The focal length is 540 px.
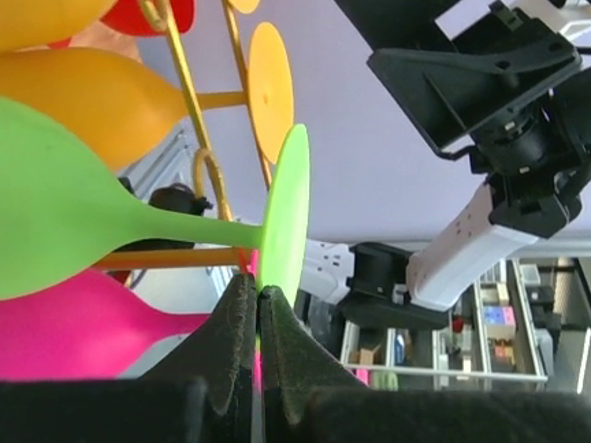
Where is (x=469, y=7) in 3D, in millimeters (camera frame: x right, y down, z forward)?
(234, -289, 730)

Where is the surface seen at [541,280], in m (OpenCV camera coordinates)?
(2.134, 0.517, 4.793)

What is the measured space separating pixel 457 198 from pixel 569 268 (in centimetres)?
442.1

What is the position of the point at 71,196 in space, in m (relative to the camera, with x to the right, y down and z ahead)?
(-0.071, -0.008, 0.166)

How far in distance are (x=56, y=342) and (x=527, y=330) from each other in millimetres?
4700

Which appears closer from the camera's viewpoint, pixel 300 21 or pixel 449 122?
pixel 449 122

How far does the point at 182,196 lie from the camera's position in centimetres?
62.3

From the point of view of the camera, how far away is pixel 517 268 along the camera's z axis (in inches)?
190.24

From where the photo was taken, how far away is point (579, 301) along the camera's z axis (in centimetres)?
457.9

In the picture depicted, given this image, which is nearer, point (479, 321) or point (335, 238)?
point (335, 238)

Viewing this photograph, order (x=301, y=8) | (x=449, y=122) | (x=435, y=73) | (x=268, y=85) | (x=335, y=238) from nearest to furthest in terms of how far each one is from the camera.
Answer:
(x=268, y=85), (x=435, y=73), (x=449, y=122), (x=301, y=8), (x=335, y=238)

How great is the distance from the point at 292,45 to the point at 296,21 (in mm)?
37

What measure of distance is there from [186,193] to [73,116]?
345mm

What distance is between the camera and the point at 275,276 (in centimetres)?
15.3

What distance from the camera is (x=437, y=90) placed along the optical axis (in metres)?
0.338

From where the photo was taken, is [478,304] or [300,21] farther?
[478,304]

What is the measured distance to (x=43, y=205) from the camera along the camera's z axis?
16.2 cm

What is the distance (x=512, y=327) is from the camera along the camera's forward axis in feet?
14.994

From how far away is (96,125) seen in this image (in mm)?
284

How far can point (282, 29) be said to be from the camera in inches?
31.34

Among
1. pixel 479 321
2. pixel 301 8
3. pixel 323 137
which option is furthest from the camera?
pixel 479 321

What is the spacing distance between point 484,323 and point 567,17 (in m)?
4.605

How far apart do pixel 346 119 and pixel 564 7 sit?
498 millimetres
